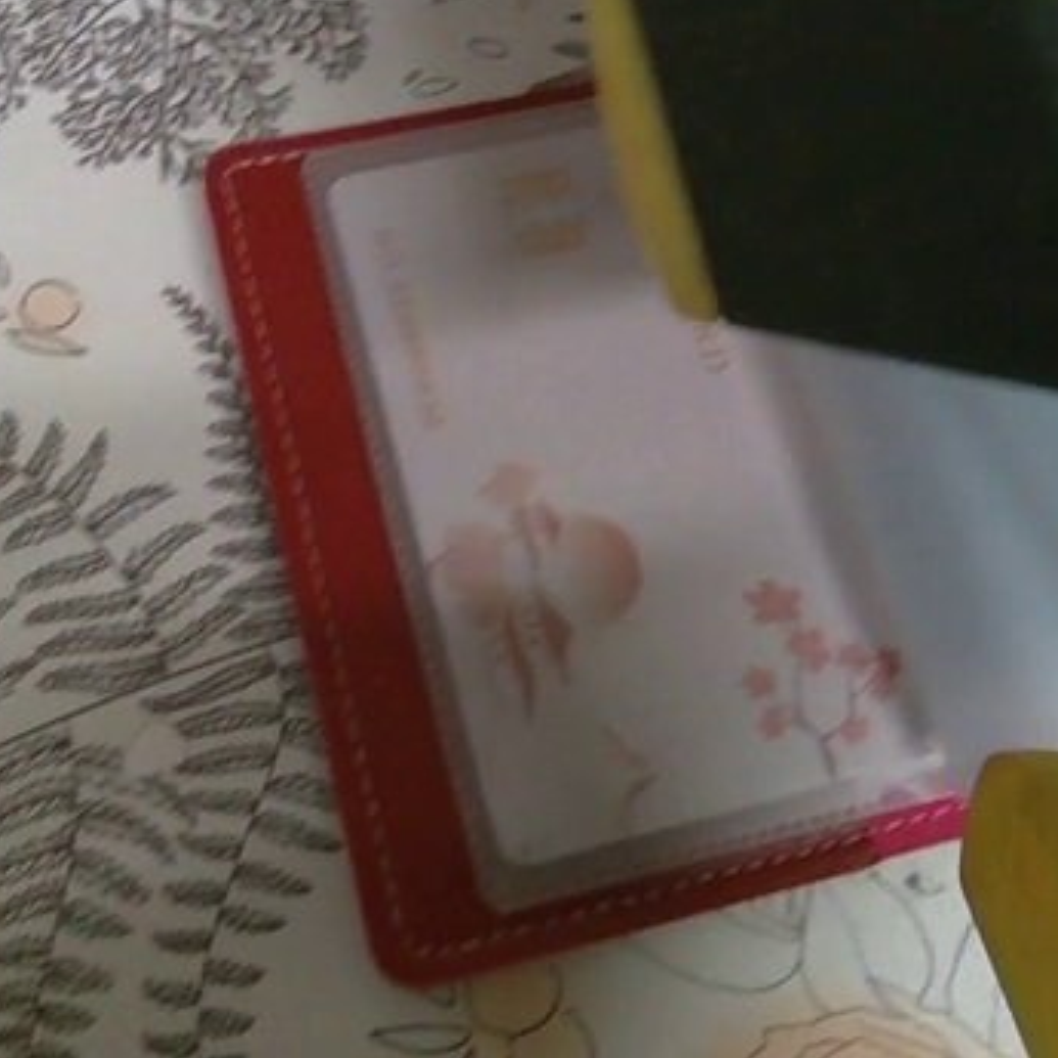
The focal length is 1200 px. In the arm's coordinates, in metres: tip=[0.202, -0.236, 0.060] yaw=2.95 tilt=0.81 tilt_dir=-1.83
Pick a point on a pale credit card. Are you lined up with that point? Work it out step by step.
Pale credit card: pixel (660, 657)
Going straight down, the gripper lands at: (353, 814)
Error right in the image ≈ 0.037 m
Error up in the image ≈ 0.017 m
Image right, in the arm's axes = (cos(yaw), sin(yaw)) = (cos(2.95), sin(2.95)) = (-0.982, 0.190)
Image up, in the arm's axes = (-sin(yaw), cos(yaw)) = (-0.190, -0.982)
Move = error right * image right + error up * image up = 0.037 * (-0.982, 0.190) + 0.017 * (-0.190, -0.982) = (-0.040, -0.010) m
Target = tip + move = (0.202, -0.236) + (-0.040, -0.010) = (0.162, -0.246) m
Length of the move = sqrt((-0.040)^2 + (-0.010)^2) = 0.041 m
Lined up (within 0.02 m)? 0.041 >= 0.02, so no
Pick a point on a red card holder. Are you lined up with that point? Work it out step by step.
Red card holder: pixel (433, 927)
Going straight down, the gripper lands at: (353, 814)
Error right in the image ≈ 0.010 m
Error up in the image ≈ -0.012 m
Image right, in the arm's axes = (cos(yaw), sin(yaw)) = (cos(2.95), sin(2.95)) = (-0.982, 0.190)
Image up, in the arm's axes = (-sin(yaw), cos(yaw)) = (-0.190, -0.982)
Move = error right * image right + error up * image up = 0.010 * (-0.982, 0.190) + (-0.012) * (-0.190, -0.982) = (-0.008, 0.014) m
Target = tip + move = (0.202, -0.236) + (-0.008, 0.014) = (0.194, -0.222) m
Length of the move = sqrt((-0.008)^2 + 0.014^2) = 0.016 m
Lined up (within 0.02 m)? 0.016 < 0.02, so yes
